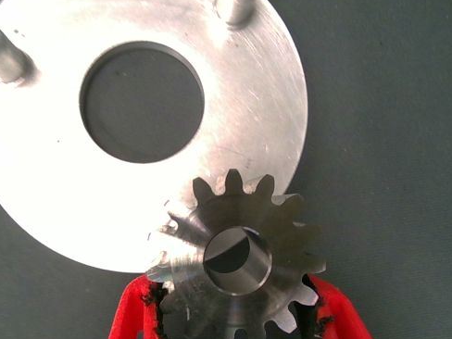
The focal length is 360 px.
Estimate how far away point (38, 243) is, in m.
0.144
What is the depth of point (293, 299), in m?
0.081
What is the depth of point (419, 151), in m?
0.162
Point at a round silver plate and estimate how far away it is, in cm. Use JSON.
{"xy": [93, 205], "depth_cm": 13.9}
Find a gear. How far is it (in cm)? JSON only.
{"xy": [231, 296], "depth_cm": 7.8}
